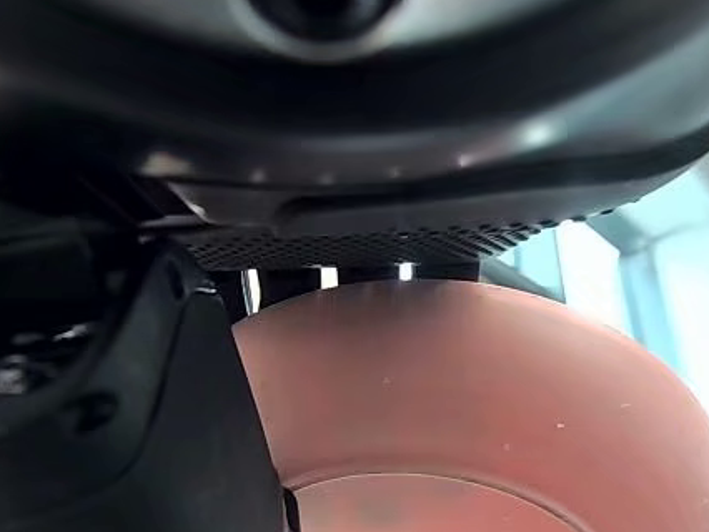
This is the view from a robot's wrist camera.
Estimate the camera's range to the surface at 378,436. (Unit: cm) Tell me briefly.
Seen from the camera, the surface at 378,436 lies at a depth of 9.9 cm.
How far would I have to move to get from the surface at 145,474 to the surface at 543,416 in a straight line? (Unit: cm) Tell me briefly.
The real-world distance between the surface at 145,474 and the surface at 543,416 is approximately 7.9 cm.
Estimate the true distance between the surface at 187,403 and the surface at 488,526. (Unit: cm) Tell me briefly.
Measured in 3D, the distance from the surface at 187,403 to the surface at 488,526 is 7.8 cm.
